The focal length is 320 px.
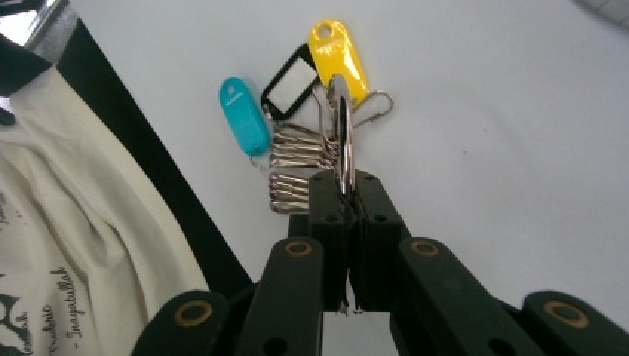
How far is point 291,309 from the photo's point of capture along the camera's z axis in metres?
0.054

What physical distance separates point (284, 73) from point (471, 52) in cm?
9.5

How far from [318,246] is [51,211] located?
12.87 inches

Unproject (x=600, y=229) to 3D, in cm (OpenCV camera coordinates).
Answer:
(12.8, 2.3, 14.3)

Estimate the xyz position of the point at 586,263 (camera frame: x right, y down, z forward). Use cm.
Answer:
(12.4, 3.9, 14.6)

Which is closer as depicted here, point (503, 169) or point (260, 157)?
point (503, 169)

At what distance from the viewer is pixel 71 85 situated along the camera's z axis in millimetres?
303

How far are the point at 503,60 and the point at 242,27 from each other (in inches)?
5.45

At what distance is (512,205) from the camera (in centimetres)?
15.3

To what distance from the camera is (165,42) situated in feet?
0.669

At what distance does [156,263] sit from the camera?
291 millimetres

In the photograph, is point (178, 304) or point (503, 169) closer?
point (178, 304)

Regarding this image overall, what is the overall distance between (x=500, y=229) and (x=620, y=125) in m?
0.065

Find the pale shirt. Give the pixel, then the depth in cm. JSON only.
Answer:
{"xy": [67, 245], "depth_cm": 28.8}

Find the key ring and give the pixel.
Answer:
(341, 126)

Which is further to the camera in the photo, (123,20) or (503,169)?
(123,20)

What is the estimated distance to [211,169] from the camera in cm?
20.2

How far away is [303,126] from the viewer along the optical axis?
0.177 meters

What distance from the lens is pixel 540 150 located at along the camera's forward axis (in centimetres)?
14.7
